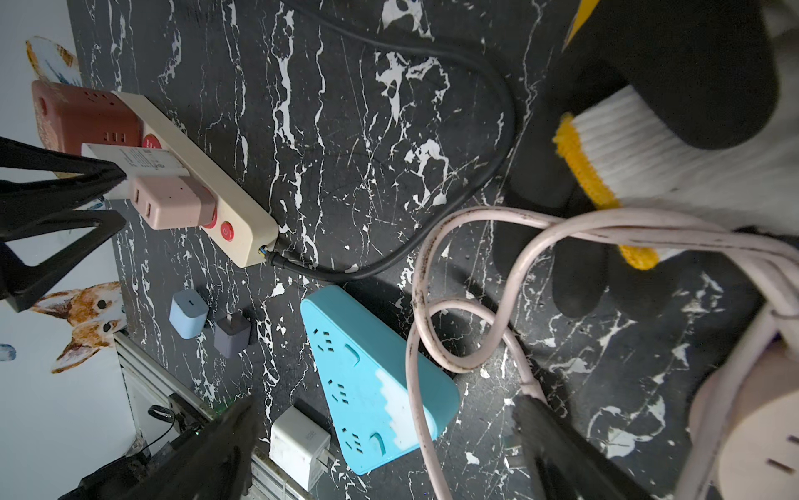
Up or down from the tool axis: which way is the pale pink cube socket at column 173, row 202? Up.
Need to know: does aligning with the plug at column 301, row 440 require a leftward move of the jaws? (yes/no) Yes.
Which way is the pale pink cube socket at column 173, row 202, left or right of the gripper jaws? Left.
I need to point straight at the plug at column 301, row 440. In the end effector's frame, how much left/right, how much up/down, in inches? 4 inches to the left / 8 inches down.
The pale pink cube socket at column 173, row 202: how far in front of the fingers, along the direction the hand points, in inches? Approx. 6 inches.
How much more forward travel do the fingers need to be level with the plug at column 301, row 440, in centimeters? Approx. 11 centimeters.
